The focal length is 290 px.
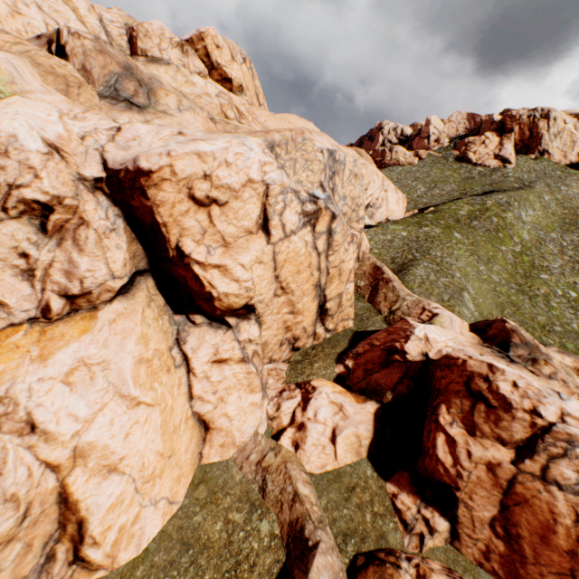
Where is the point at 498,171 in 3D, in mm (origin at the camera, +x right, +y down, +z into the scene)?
(48154, -27145, 66562)

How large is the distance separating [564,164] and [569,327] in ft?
193

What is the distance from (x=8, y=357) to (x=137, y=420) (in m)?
5.60

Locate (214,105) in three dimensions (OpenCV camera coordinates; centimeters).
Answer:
(-658, -1624, 2553)

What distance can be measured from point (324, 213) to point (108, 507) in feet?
58.2

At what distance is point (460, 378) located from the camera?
16.0 meters

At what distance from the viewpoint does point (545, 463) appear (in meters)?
12.6

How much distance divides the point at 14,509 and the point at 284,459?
10.5m

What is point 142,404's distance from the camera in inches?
510

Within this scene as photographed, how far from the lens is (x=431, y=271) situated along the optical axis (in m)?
32.0

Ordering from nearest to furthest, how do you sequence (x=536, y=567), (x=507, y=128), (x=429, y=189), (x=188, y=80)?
(x=536, y=567)
(x=188, y=80)
(x=429, y=189)
(x=507, y=128)

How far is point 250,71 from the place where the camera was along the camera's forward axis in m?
38.9

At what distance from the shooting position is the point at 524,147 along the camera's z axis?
70062mm

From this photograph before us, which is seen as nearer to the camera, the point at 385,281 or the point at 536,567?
the point at 536,567

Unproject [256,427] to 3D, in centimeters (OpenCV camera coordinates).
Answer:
(-186, 779, 1634)

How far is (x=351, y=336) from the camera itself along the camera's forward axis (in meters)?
25.2

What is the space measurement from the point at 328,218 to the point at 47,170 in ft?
47.4

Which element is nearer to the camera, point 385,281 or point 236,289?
point 236,289

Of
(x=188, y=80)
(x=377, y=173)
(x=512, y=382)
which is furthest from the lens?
(x=377, y=173)

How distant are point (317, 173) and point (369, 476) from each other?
1803 centimetres

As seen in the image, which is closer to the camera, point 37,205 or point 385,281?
point 37,205

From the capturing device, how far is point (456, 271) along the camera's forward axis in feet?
107

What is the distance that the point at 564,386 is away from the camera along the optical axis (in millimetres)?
19375
